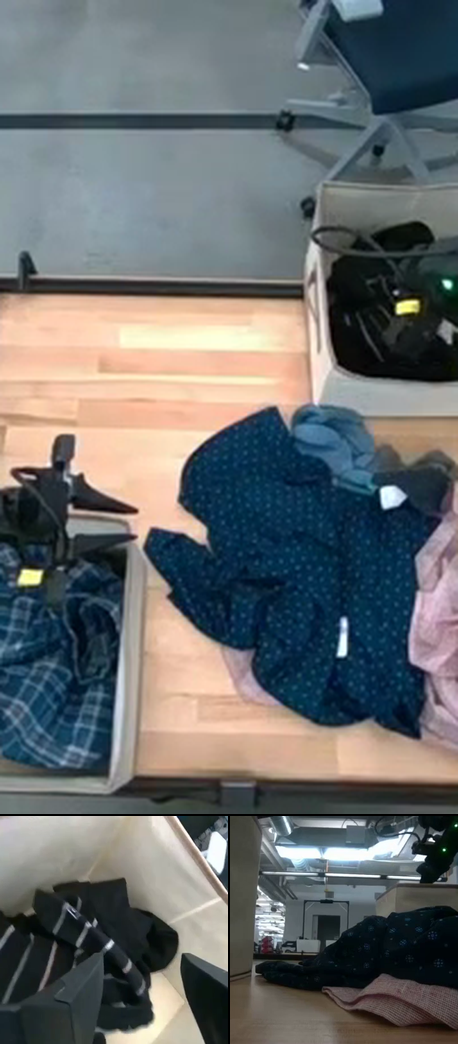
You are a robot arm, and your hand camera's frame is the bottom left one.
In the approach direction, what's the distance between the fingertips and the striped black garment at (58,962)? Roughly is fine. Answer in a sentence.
Measured along the approach axis, the fingertips are short of the striped black garment at (58,962) by 2 in.
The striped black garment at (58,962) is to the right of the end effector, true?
No.
